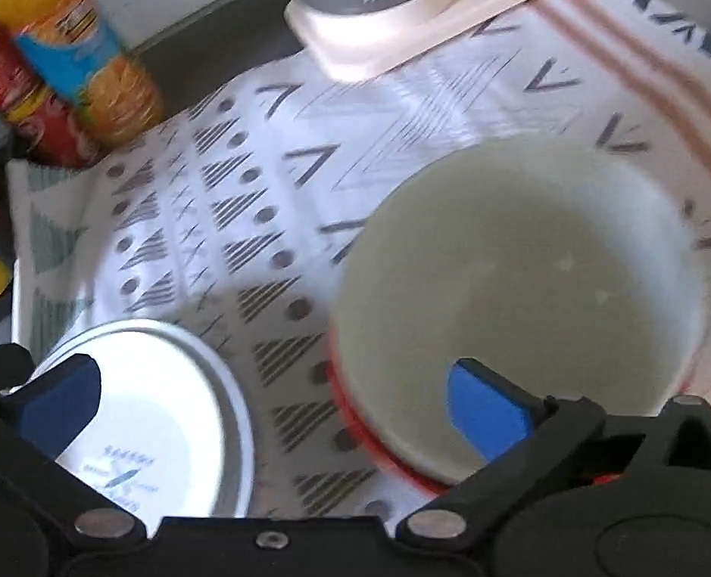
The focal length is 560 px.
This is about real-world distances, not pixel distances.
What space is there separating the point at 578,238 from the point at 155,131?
40.8 cm

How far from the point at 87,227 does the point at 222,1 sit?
272 mm

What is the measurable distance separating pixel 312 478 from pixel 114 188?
33.3 cm

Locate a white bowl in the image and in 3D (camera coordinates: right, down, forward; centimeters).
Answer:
(522, 280), at (8.3, -0.3, 27.2)

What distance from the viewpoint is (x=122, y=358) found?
0.34 metres

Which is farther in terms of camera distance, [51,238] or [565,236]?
[51,238]

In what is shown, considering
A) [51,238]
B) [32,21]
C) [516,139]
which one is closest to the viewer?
[516,139]

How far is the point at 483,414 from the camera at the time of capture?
0.380 feet

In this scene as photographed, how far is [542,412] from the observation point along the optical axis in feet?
0.32

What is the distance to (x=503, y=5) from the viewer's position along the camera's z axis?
0.43 meters

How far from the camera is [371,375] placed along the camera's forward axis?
0.754ft

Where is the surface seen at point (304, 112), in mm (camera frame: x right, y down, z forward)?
(-41, -145, 450)

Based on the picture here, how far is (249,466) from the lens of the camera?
28.1 centimetres

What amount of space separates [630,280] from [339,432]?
0.18 metres

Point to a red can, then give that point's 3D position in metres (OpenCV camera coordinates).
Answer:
[7, 91], at (-0.324, -0.182, 0.434)

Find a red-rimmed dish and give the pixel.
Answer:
(355, 416)

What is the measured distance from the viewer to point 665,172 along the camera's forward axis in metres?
0.33

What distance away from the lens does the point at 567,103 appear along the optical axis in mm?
380

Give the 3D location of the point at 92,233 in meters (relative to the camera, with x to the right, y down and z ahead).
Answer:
(-0.233, -0.047, 0.465)

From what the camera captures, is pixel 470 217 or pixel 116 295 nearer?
pixel 470 217

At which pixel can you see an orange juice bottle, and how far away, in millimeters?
(60, 30), 390 millimeters
